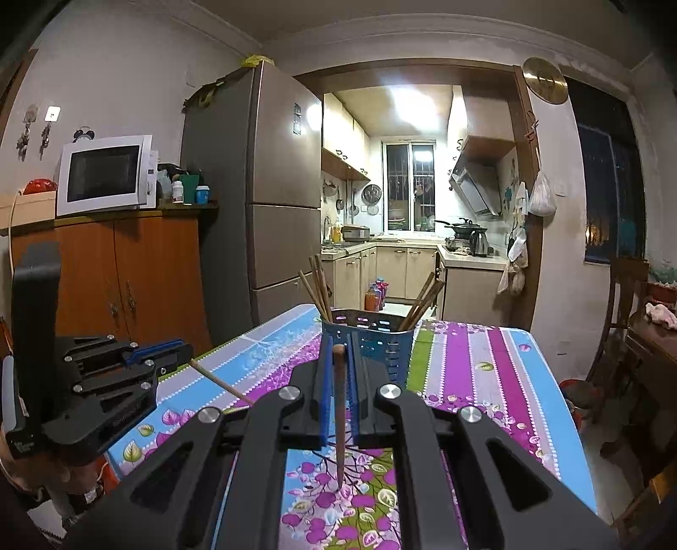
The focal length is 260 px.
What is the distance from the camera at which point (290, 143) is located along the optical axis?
111.4 centimetres

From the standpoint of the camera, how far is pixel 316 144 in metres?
1.338

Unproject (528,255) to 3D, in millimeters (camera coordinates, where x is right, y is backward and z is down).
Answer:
(1127, -1255, -147)

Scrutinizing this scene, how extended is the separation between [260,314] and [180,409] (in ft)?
2.355

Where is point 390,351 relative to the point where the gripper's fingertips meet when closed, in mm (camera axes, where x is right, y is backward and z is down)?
(73, -239, 70)

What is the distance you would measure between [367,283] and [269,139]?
83.28 inches

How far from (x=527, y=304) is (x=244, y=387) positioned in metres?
1.592

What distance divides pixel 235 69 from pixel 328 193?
190.4cm

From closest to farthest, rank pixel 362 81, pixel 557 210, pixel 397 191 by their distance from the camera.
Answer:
pixel 557 210, pixel 362 81, pixel 397 191

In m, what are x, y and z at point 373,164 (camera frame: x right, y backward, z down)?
(0.483, -3.475, -1.663)

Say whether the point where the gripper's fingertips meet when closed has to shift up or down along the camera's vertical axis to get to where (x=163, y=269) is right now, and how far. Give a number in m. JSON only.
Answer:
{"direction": "up", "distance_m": 0.077}

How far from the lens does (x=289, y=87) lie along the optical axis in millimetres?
1013

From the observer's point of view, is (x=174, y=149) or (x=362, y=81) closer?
(x=174, y=149)

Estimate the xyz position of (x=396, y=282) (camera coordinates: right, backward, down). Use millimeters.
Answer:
(718, -3263, 38)

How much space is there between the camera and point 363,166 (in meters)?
3.125

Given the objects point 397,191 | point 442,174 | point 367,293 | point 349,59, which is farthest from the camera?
point 397,191

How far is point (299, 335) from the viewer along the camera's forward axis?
2.223 feet

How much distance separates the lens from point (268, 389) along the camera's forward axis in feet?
1.438

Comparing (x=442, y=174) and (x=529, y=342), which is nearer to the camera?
(x=529, y=342)

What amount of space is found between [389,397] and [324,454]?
29.8cm

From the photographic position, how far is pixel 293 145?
113.7 cm

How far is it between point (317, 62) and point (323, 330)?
188.6cm

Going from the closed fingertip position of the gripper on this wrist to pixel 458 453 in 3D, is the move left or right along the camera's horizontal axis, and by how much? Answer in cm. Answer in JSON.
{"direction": "right", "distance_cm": 3.4}

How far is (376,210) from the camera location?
358.7 cm

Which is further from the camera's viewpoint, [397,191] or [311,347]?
[397,191]

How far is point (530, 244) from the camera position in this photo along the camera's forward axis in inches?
48.34

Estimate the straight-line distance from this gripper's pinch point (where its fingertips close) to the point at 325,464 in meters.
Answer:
0.252
